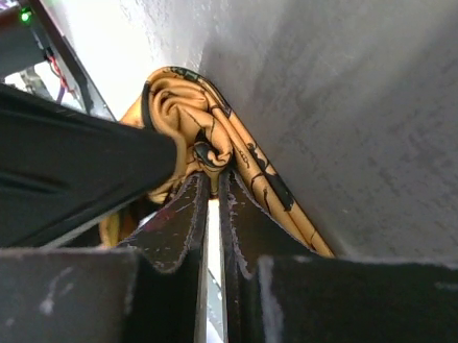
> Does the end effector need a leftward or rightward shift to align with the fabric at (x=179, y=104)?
Left
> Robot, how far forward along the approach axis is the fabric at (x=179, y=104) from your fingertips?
0.007 m
